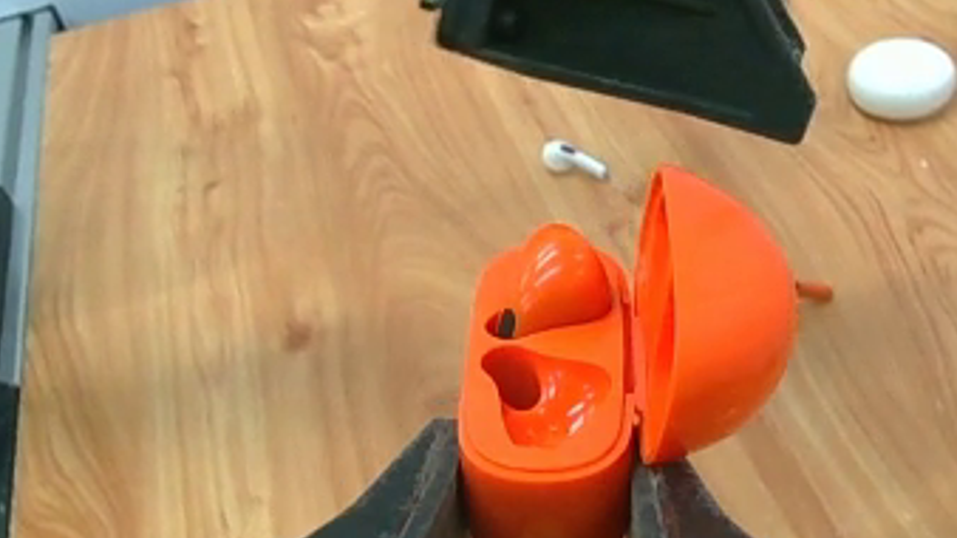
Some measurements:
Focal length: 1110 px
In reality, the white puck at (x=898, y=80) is 4.8 cm wide.
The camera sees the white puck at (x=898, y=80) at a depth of 50.3 cm.
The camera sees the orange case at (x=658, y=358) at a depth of 12.5 cm.
